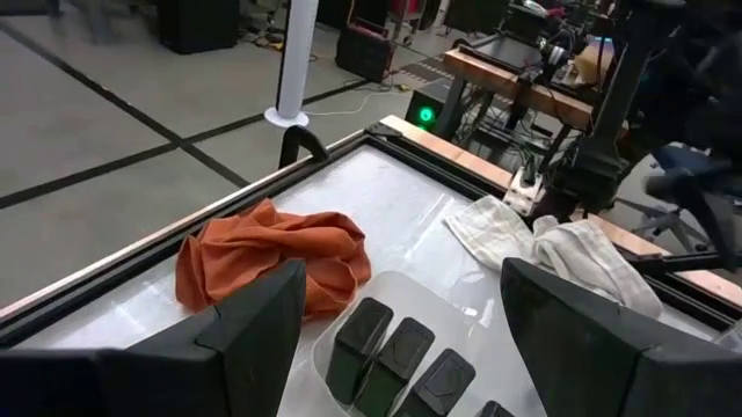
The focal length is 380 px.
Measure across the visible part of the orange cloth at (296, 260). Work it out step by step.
Real span ≈ 21.8 cm
Edge pixels: (179, 252), (369, 266)
Span in the image = √((369 − 179)² + (266 − 252)²) = 191 px
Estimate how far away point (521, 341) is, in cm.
9.4
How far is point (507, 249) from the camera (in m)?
0.557
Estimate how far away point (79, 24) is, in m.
2.995
